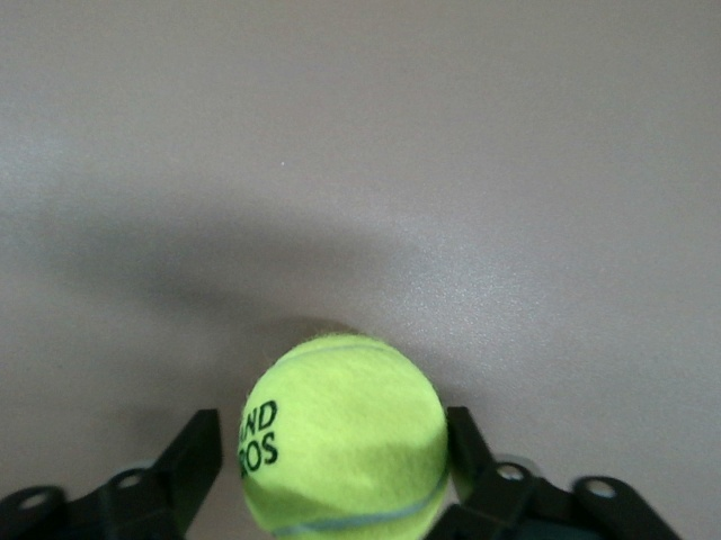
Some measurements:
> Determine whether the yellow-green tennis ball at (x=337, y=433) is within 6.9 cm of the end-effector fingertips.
Yes.
